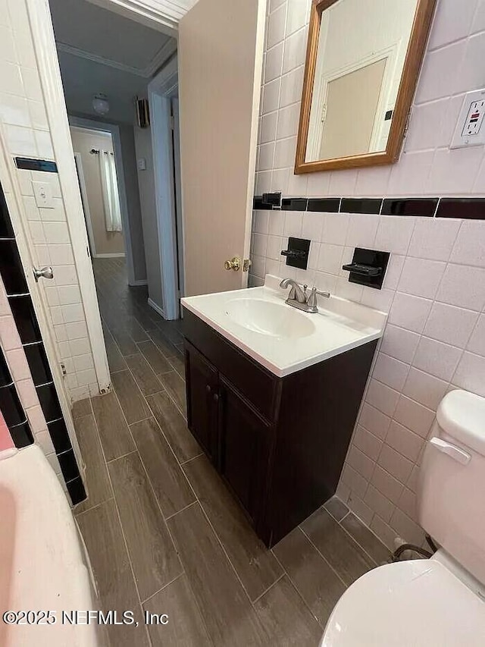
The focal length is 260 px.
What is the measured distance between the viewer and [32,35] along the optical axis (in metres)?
1.10

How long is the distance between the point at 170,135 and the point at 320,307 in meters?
2.19

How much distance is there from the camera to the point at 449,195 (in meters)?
0.71

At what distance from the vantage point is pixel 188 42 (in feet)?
4.33

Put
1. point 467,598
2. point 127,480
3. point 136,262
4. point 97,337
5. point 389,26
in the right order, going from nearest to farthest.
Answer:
point 467,598, point 389,26, point 127,480, point 97,337, point 136,262

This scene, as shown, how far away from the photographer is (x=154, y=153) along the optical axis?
2.29m

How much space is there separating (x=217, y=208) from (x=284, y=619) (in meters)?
1.65

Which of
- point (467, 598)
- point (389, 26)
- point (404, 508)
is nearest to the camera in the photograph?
point (467, 598)

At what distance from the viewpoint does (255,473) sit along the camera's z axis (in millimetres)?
919

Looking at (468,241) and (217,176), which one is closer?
(468,241)

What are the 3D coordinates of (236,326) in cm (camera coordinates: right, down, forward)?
(-2, 1, 90)

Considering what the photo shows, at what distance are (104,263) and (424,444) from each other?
5784 mm

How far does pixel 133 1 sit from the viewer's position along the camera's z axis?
1232 millimetres

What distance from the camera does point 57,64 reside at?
46.3 inches

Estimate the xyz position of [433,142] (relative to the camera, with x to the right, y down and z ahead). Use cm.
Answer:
(51, -49, 71)

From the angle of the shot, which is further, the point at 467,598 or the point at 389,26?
the point at 389,26

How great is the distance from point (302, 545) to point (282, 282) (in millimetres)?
1067

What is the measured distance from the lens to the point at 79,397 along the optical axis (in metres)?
1.73

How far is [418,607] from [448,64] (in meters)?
1.30

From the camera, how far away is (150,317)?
2953 millimetres

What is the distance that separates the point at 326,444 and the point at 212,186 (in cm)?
131

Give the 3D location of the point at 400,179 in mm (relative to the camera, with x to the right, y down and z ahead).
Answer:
(474, -432, 792)

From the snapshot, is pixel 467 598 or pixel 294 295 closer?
pixel 467 598
